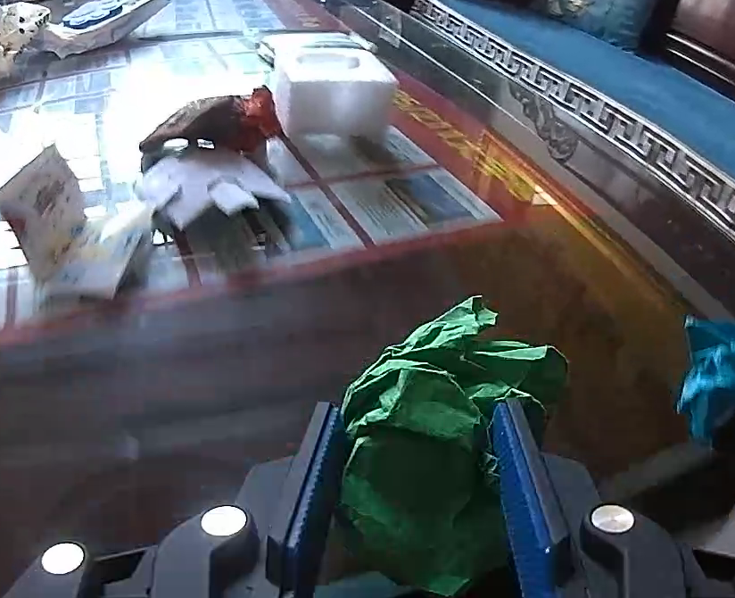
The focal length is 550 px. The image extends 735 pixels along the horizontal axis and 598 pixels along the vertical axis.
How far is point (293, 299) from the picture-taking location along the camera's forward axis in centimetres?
27.9

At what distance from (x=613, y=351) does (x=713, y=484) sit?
92 mm

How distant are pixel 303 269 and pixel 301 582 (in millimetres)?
234

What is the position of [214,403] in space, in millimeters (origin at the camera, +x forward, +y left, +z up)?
(223, 65, -44)

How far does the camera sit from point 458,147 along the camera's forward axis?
44.8 centimetres

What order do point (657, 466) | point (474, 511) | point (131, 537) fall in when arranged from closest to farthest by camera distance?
point (474, 511), point (131, 537), point (657, 466)

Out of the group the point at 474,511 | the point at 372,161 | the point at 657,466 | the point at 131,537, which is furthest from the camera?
the point at 372,161

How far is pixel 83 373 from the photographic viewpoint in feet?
0.73

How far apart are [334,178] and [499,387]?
10.86 inches

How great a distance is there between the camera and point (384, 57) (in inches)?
25.55

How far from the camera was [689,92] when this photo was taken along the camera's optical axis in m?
1.12

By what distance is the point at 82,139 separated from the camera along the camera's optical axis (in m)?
0.40

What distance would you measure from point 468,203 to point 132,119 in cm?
29.8

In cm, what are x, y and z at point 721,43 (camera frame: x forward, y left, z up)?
(117.9, -97.5, 71.6)

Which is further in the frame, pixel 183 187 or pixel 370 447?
pixel 183 187

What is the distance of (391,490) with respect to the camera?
11.8 centimetres

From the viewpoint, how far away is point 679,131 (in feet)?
2.83

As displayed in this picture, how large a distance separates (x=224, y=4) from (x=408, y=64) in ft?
1.37

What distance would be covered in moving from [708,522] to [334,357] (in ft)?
0.61

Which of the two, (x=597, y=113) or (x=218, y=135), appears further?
(x=597, y=113)

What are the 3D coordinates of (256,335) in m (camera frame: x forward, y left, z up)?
(0.256, 0.053, -0.017)

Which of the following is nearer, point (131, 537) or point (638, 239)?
point (131, 537)

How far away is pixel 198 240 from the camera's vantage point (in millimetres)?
310
